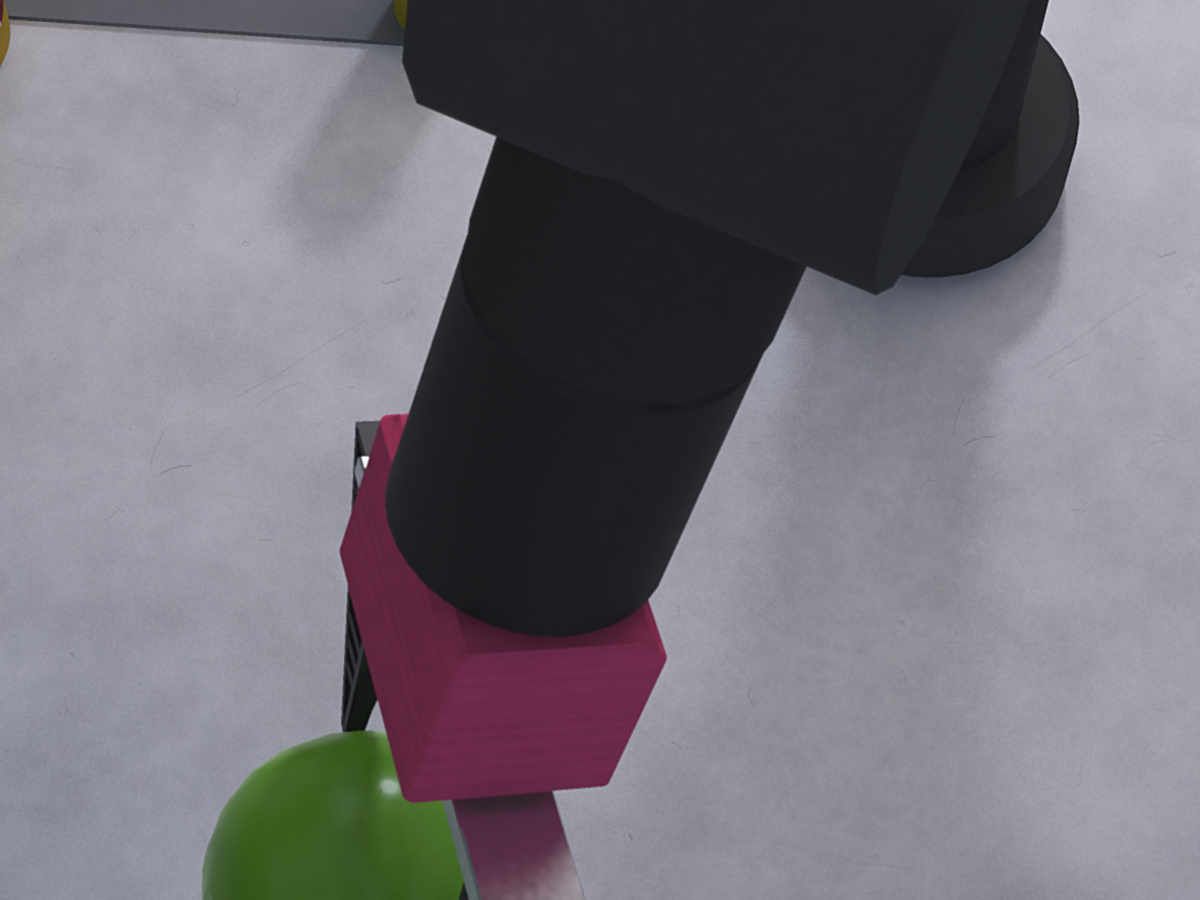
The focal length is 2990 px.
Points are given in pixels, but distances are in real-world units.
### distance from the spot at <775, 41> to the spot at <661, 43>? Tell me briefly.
Roughly 17mm.

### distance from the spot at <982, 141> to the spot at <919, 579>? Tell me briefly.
Roughly 142mm.

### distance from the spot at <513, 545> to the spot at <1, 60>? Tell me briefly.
Roughly 541mm.

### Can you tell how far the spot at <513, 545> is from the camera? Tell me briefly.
536mm from the camera.

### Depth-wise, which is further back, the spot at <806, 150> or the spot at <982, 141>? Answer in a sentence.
The spot at <982, 141> is farther.

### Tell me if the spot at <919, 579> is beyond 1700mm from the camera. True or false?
false

